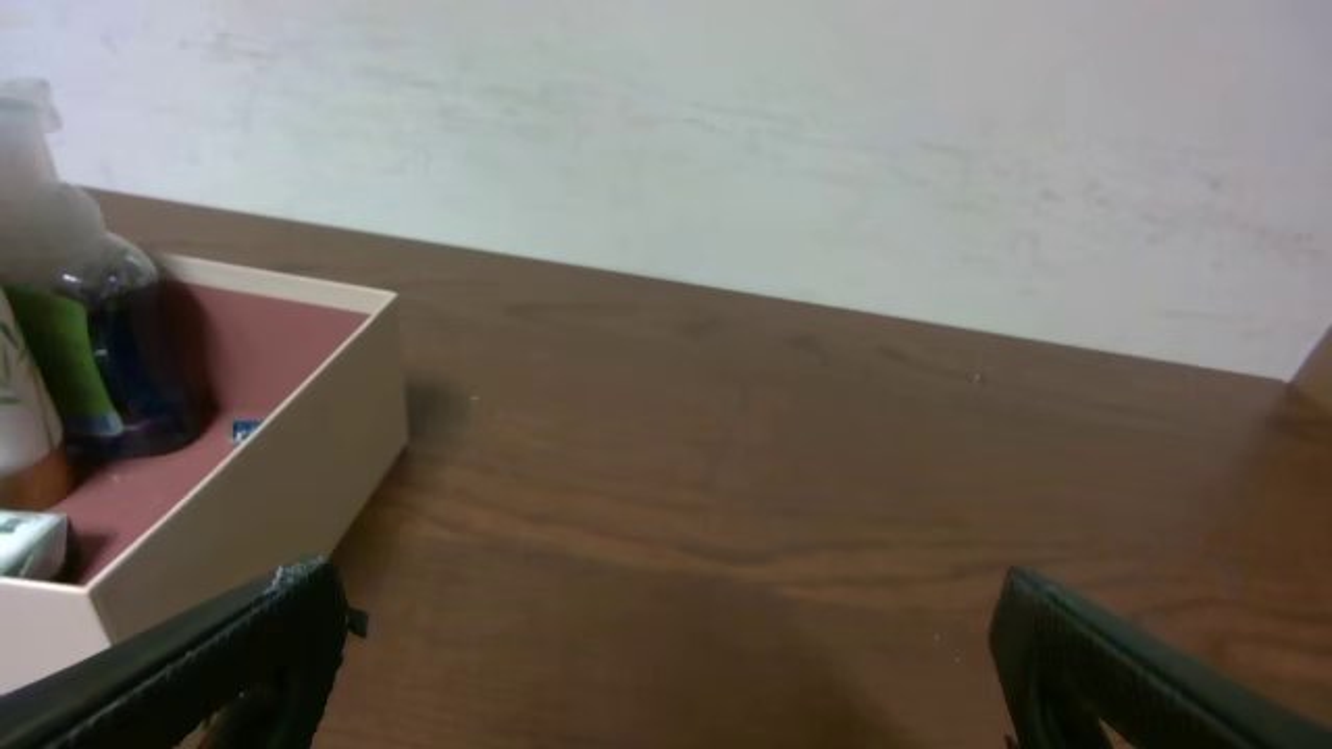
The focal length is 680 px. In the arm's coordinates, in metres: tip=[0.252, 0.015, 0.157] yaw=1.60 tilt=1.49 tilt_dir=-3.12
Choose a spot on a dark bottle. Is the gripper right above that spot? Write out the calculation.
Dark bottle: pixel (130, 356)
Going straight down, the gripper lands: below the picture
Error right in the picture ≈ -0.243 m
Error up in the picture ≈ 0.210 m
Picture right, in the arm's axes = (cos(yaw), sin(yaw)) = (cos(1.60), sin(1.60)) = (-0.029, 1.000)
Picture up, in the arm's axes = (-sin(yaw), cos(yaw)) = (-1.000, -0.029)
Move = error right · picture right + error up · picture up = -0.243 · (-0.029, 1.000) + 0.210 · (-1.000, -0.029) = (-0.203, -0.249) m
Target = tip + move = (0.252, 0.015) + (-0.203, -0.249) = (0.049, -0.234) m
Length of the move = √((-0.203)² + (-0.249)²) = 0.321 m
Lined up (within 0.02 m)? 0.321 ≥ 0.02, so no
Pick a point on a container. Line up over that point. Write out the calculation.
Container: pixel (271, 489)
Going straight down, the gripper lands: below the picture
Error right in the picture ≈ -0.138 m
Error up in the picture ≈ 0.131 m
Picture right, in the arm's axes = (cos(yaw), sin(yaw)) = (cos(1.60), sin(1.60)) = (-0.029, 1.000)
Picture up, in the arm's axes = (-sin(yaw), cos(yaw)) = (-1.000, -0.029)
Move = error right · picture right + error up · picture up = -0.138 · (-0.029, 1.000) + 0.131 · (-1.000, -0.029) = (-0.127, -0.142) m
Target = tip + move = (0.252, 0.015) + (-0.127, -0.142) = (0.125, -0.127) m
Length of the move = √((-0.127)² + (-0.142)²) = 0.191 m
Lined up before moving (within 0.02 m)? 0.191 ≥ 0.02, so no
